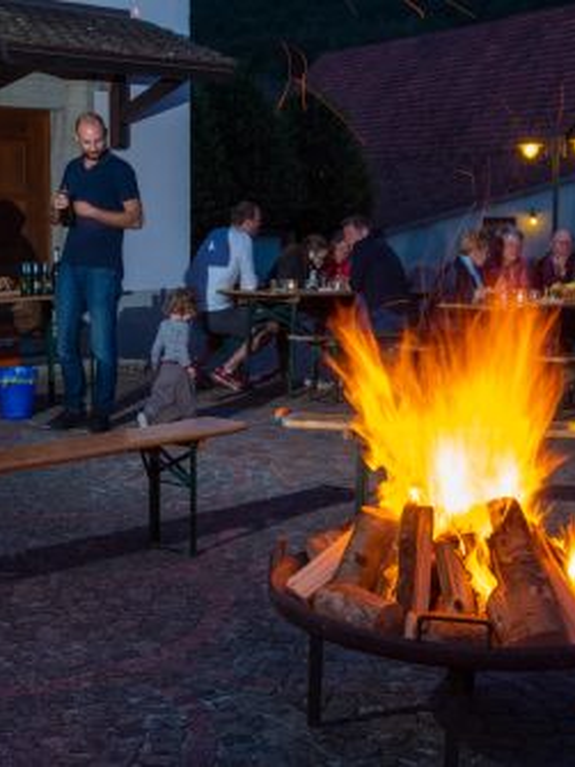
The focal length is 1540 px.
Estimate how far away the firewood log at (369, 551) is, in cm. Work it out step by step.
Edge pixels: (380, 511), (358, 586)
True size: about 23.5 cm
Size in the image = sqrt((380 - 358)^2 + (586 - 511)^2) = 78 px
Depth = focal length * true size / size in the image = 1540 * 23.5 / 78 = 464.0 cm
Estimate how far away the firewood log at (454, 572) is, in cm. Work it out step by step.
Edge pixels: (450, 538), (463, 616)
True size: about 22.8 cm
Size in the image = sqrt((463 - 450)^2 + (616 - 538)^2) = 79 px
Depth = focal length * true size / size in the image = 1540 * 22.8 / 79 = 444.5 cm
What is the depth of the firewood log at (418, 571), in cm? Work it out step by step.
Edge pixels: (419, 505), (412, 639)
True size: about 38.8 cm
Size in the image = sqrt((419 - 412)^2 + (639 - 505)^2) = 134 px
Depth = focal length * true size / size in the image = 1540 * 38.8 / 134 = 445.9 cm
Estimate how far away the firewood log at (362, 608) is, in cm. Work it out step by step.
Edge pixels: (316, 593), (402, 623)
True size: about 25.2 cm
Size in the image = sqrt((402 - 316)^2 + (623 - 593)^2) = 91 px
Depth = focal length * true size / size in the image = 1540 * 25.2 / 91 = 426.5 cm
